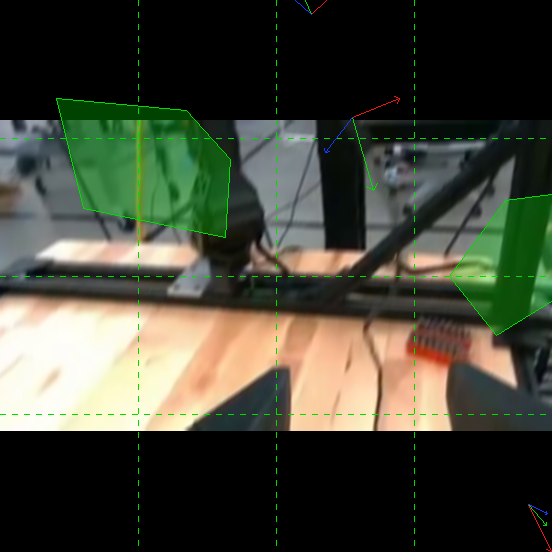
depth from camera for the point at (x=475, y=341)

510 mm

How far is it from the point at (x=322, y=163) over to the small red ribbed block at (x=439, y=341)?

537 mm

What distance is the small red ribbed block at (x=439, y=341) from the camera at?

499 mm

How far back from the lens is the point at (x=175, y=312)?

642 mm

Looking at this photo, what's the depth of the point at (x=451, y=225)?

2395 mm

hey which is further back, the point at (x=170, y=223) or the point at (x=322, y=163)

the point at (x=170, y=223)

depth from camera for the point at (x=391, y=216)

2533 mm

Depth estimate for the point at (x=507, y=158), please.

438 mm

